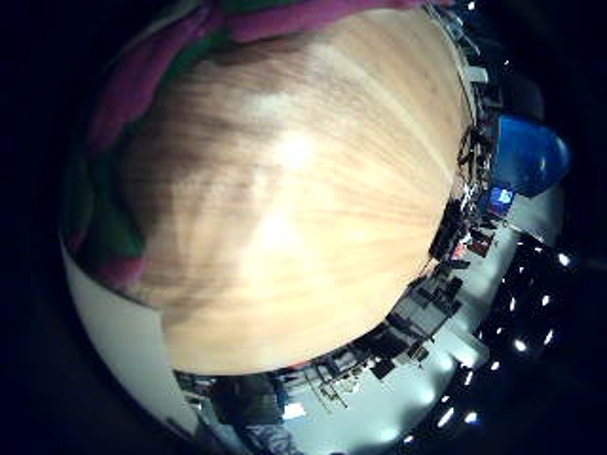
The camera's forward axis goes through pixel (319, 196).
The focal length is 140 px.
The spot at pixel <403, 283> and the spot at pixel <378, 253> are 15.6 centimeters apart.
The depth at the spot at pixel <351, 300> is 12.5 centimeters.
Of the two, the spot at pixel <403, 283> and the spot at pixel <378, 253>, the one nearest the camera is the spot at pixel <378, 253>.
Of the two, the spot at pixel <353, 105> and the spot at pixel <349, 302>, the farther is the spot at pixel <349, 302>.
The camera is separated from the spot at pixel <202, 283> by 5.3 centimeters.
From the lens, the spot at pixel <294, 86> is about 4.6 centimeters away.
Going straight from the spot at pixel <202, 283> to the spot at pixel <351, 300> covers 13.2 centimeters.
